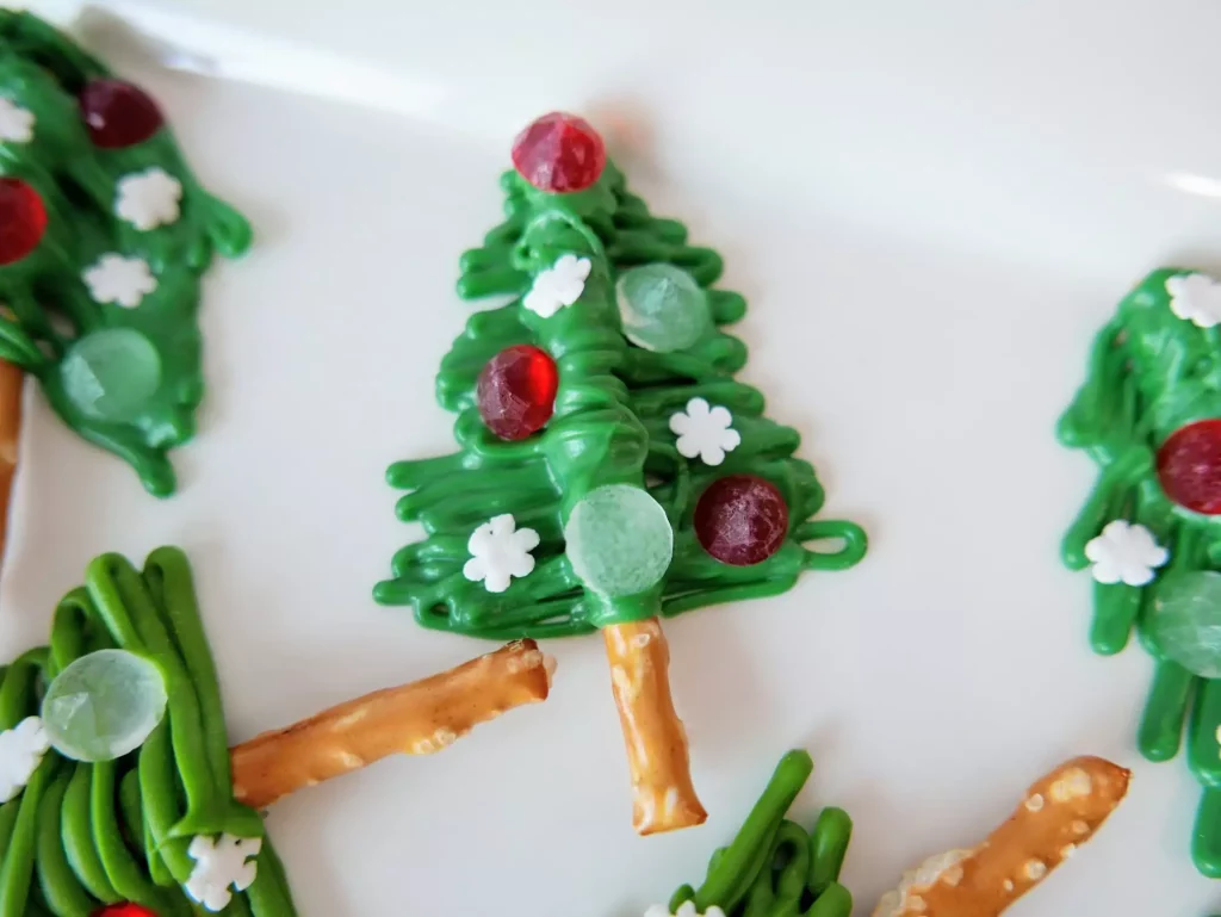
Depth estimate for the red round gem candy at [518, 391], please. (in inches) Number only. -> 6.7
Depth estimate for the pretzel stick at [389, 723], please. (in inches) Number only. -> 6.3
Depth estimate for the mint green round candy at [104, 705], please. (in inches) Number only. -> 6.3
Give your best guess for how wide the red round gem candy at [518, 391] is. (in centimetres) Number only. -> 1.1
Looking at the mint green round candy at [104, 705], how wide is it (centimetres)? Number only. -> 1.4
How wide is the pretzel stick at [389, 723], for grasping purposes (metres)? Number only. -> 0.007
